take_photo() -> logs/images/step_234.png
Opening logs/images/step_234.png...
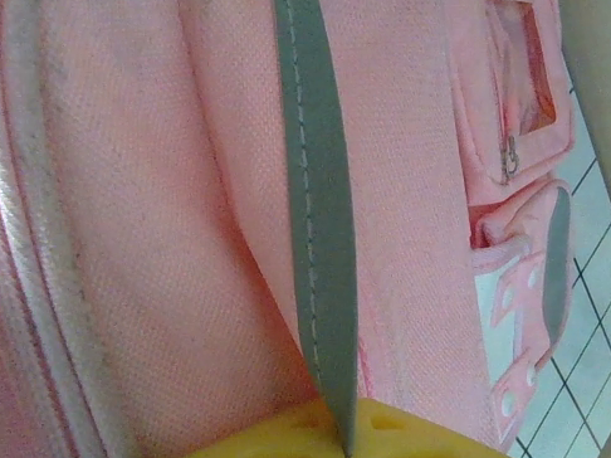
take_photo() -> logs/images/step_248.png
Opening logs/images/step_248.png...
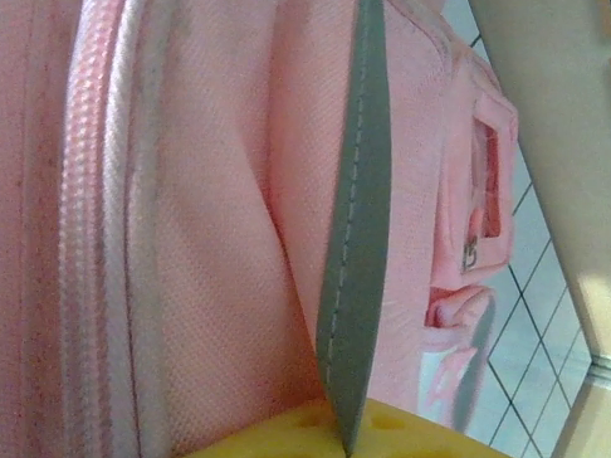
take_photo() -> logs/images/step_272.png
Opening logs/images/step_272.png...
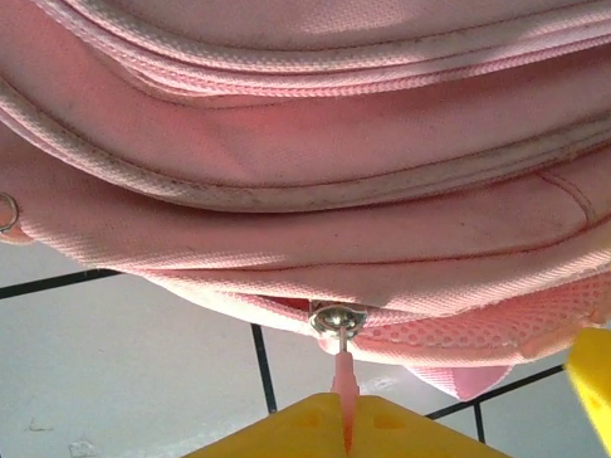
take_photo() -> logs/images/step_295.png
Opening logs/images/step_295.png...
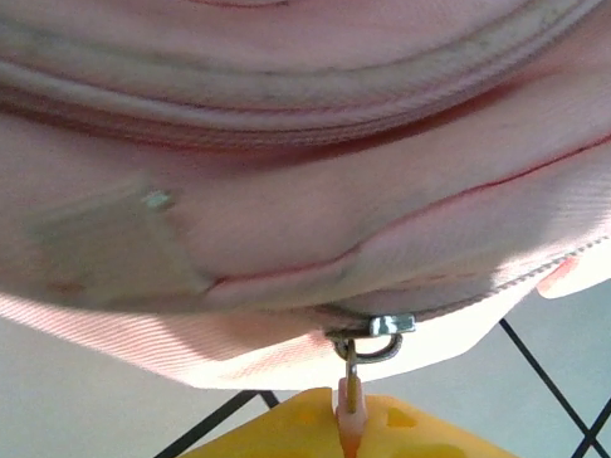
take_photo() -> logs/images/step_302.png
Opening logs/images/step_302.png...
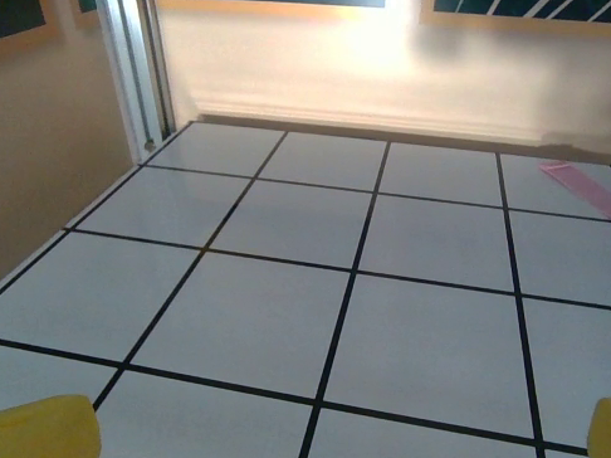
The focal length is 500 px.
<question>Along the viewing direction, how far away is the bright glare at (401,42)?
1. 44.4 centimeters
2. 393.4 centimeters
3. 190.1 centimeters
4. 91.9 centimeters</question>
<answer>1.</answer>
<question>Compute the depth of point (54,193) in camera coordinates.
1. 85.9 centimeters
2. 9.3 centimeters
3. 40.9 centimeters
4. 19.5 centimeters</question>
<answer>3.</answer>
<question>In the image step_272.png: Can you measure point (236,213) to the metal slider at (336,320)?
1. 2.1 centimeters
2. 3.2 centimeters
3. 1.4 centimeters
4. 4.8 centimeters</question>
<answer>2.</answer>
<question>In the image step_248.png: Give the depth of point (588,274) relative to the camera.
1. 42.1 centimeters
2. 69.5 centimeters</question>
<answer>2.</answer>
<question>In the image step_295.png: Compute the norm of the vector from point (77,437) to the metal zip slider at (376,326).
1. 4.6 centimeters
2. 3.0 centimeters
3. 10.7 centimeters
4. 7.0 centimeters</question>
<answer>3.</answer>
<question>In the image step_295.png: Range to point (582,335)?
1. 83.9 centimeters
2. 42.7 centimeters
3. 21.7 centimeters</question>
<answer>3.</answer>
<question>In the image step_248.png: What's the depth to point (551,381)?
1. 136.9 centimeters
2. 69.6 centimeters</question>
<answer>2.</answer>
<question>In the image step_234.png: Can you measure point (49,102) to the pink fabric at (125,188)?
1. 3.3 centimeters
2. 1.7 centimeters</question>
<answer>2.</answer>
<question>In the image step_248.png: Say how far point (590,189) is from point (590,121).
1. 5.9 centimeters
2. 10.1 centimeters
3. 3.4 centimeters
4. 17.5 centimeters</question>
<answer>2.</answer>
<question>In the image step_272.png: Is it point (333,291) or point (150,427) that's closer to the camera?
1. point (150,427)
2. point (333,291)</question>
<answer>2.</answer>
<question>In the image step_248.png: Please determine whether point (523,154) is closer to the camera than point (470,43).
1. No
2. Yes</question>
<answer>1.</answer>
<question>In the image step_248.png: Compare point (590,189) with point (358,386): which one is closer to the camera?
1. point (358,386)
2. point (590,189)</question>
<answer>1.</answer>
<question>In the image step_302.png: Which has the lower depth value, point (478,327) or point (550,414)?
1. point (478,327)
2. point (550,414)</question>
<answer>2.</answer>
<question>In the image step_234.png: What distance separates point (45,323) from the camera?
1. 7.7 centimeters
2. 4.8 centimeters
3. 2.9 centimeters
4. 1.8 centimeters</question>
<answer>1.</answer>
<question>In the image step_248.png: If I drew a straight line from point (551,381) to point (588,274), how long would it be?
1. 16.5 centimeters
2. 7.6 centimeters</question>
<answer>1.</answer>
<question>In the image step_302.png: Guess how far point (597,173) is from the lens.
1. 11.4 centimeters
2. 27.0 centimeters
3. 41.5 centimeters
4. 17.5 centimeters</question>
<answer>3.</answer>
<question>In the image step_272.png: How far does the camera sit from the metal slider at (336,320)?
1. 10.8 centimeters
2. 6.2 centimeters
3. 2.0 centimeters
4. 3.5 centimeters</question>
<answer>1.</answer>
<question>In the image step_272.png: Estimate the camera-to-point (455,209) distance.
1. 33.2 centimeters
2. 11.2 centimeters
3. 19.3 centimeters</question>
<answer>2.</answer>
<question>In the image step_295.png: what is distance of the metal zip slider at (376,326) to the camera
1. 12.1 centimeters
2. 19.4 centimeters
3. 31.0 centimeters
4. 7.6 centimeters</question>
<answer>4.</answer>
